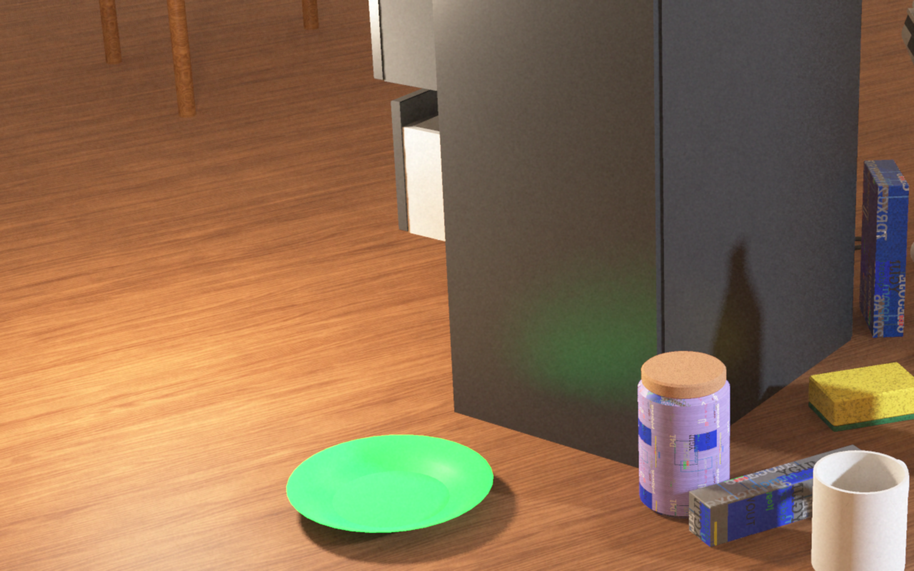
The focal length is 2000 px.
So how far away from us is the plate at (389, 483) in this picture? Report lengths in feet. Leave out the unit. 6.6
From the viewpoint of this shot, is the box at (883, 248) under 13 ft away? yes
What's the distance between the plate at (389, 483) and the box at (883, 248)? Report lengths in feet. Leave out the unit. 2.1
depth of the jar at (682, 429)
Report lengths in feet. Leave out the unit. 6.2
